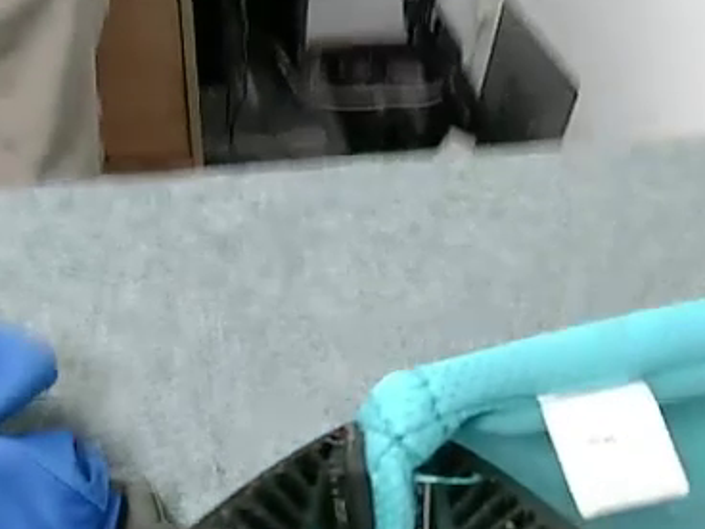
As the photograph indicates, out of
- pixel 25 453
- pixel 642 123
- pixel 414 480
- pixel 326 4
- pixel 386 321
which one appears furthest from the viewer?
pixel 326 4

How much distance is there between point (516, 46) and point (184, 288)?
976 millimetres

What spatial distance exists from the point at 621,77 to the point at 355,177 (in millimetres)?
679

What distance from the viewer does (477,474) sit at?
113mm

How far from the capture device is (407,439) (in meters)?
0.118

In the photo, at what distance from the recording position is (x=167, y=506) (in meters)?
0.455

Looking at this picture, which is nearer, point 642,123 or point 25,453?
point 25,453

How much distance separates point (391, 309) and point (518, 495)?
17.44 inches

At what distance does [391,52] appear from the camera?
1774mm

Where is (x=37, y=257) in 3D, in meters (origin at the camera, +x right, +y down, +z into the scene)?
(-0.206, -0.004, 0.593)

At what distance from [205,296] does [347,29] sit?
1.232 metres

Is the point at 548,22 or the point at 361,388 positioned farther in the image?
the point at 548,22

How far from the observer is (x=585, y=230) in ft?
1.962

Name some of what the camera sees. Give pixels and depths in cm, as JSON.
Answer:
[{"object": "white label", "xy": [612, 449], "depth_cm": 12.4}]

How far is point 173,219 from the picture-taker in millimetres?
618

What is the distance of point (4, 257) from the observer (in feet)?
1.949

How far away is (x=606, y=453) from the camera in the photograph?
0.406ft

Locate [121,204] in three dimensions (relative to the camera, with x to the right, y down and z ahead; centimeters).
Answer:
(-16.2, -4.2, 63.2)
